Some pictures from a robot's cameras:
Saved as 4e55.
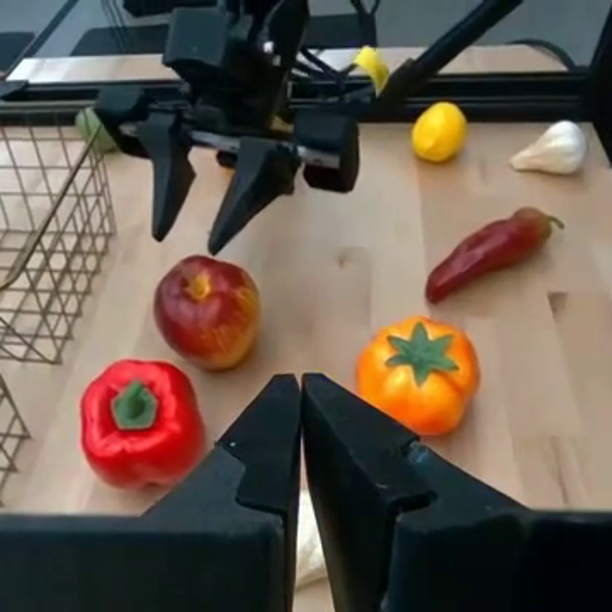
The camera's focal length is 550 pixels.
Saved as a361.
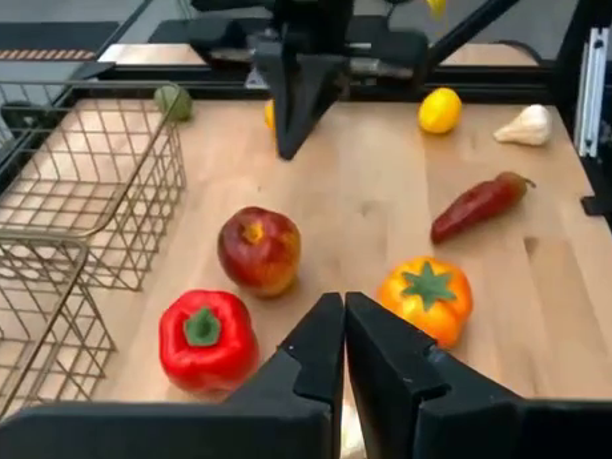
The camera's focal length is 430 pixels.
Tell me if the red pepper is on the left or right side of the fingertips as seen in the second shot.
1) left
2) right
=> 1) left
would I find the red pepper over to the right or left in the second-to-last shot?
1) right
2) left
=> 2) left
